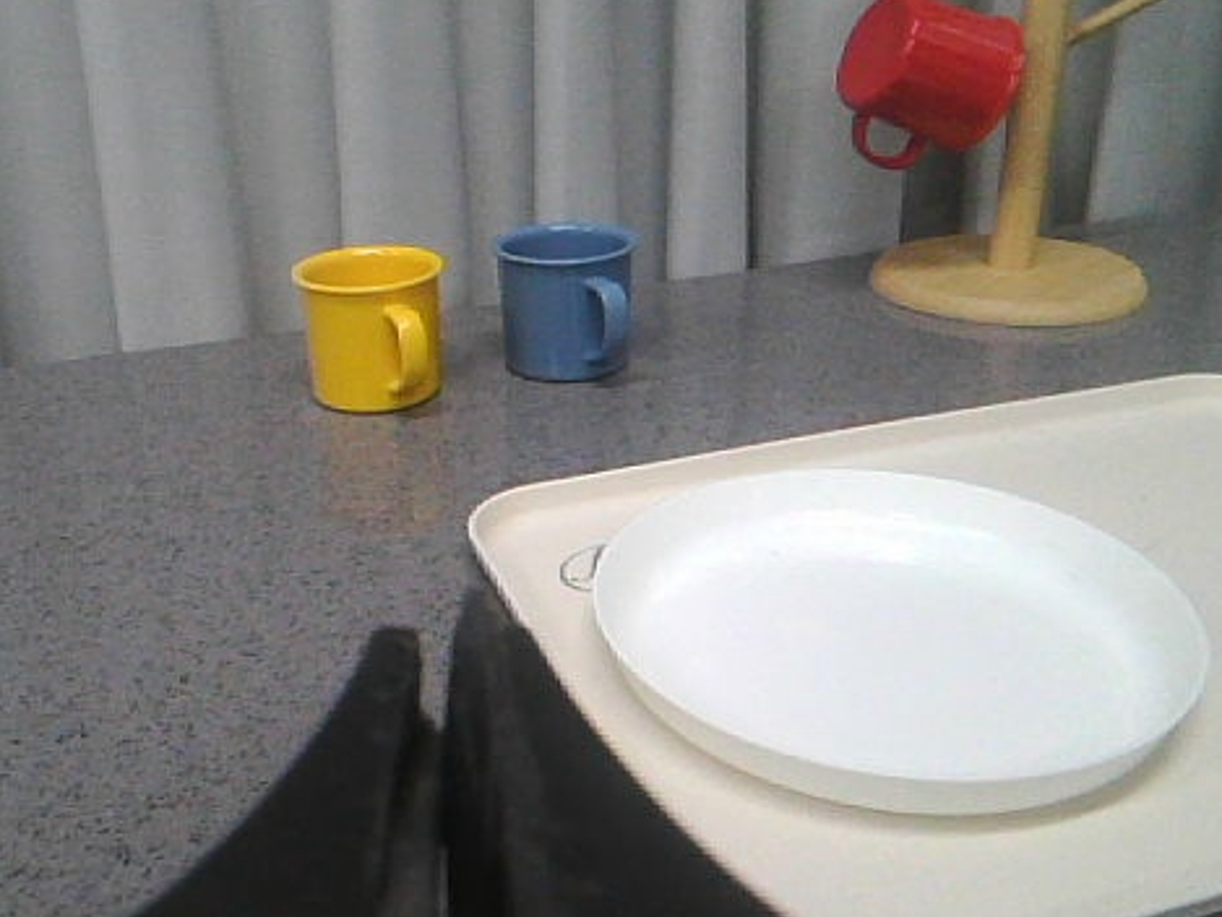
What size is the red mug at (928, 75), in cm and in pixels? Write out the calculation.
True span ≈ 8.8 cm
Edges: (902, 167), (950, 4)
Span in the image = √((950 − 902)² + (167 − 4)²) = 170 px
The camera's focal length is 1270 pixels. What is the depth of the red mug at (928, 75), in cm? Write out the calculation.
Depth = focal length × true span ÷ span in the image = 1270 × 8.8 ÷ 170 = 65.7 cm
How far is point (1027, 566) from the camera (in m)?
0.449
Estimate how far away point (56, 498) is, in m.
0.568
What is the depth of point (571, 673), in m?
0.415
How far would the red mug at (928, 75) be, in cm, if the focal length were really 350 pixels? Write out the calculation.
Depth = focal length × true span ÷ span in the image = 350 × 8.8 ÷ 170 = 18.1 cm
